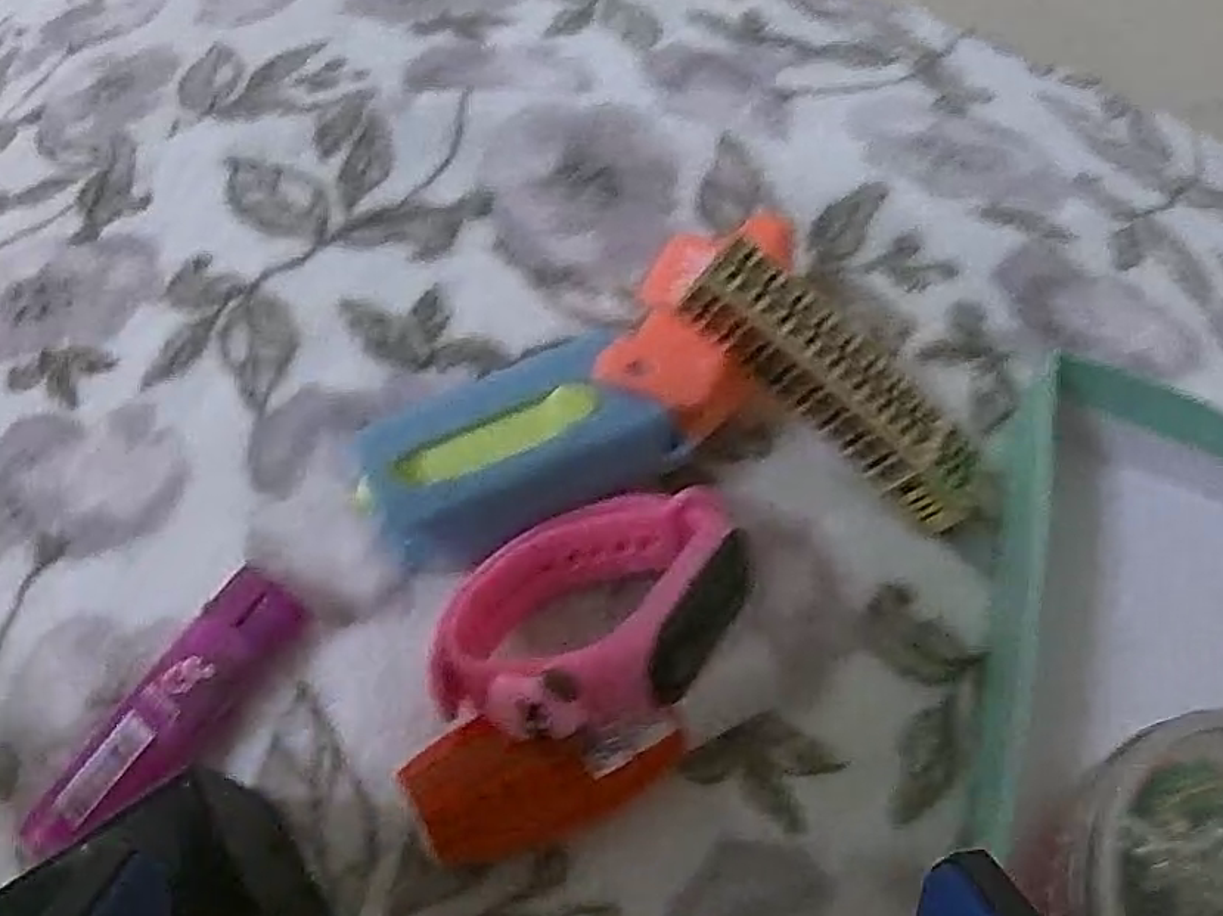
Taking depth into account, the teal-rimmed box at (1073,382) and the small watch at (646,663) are 5 inches apart.
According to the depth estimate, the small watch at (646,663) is 6 inches from the camera.
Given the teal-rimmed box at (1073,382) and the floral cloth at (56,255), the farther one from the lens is the floral cloth.
